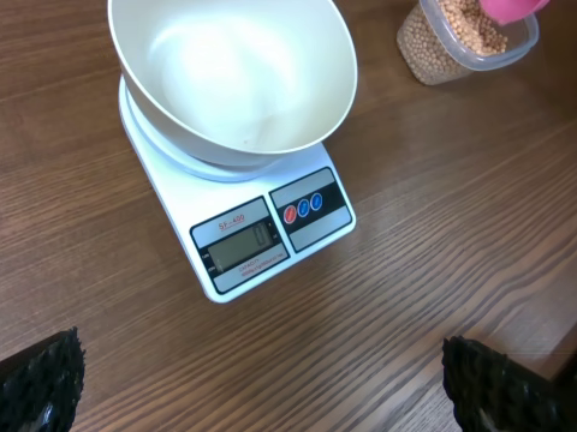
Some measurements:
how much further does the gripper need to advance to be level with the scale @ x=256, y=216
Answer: 21 cm.
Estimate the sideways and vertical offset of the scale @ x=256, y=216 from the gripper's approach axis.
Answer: Left 1 cm / down 6 cm.
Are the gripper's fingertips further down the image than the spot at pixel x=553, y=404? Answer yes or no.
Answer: No.
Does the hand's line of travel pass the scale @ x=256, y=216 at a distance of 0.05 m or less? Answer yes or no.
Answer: No.
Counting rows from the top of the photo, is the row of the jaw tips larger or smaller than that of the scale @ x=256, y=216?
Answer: Larger.
